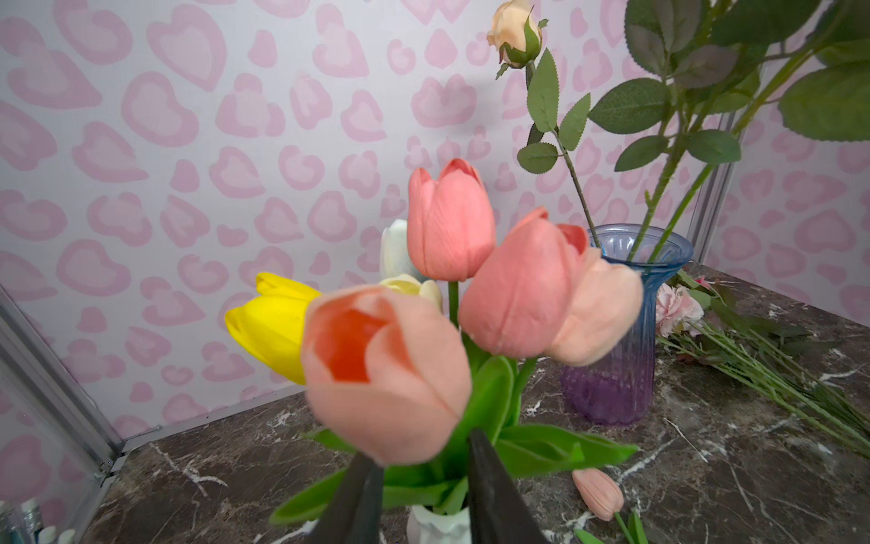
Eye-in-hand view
### Which side of the yellow tulip at (267, 323) is the inner side, facing the salmon-pink tulip at (514, 307), in the image, right or left? Format: JSON
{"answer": "right"}

### To focus on the white vase at (451, 524) instead of the pink tulip at (451, 221), should a photographer set the lens nearer or farther? Format: JSON
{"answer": "farther"}

### If a divider were set up midway between the yellow tulip at (267, 323) and the white vase at (451, 524), which compartment would the yellow tulip at (267, 323) end up in, from the camera's view: right or left? Format: JSON
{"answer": "left"}

### A list sorted from nearest to farthest from the camera puts the pink tulip at (451, 221) before the white vase at (451, 524). Is that order correct or wrong? Format: JSON
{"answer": "correct"}

